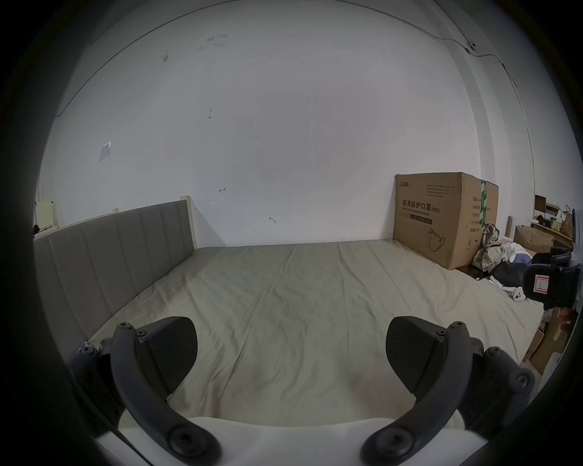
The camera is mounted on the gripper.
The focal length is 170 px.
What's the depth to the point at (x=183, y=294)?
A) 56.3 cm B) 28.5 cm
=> A
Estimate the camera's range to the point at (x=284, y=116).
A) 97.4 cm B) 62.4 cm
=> A
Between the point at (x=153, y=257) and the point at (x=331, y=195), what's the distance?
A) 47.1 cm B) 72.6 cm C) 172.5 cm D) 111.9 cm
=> D
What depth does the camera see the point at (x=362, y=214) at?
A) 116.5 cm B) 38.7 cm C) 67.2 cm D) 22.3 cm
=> A
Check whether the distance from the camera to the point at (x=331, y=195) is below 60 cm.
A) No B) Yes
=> A
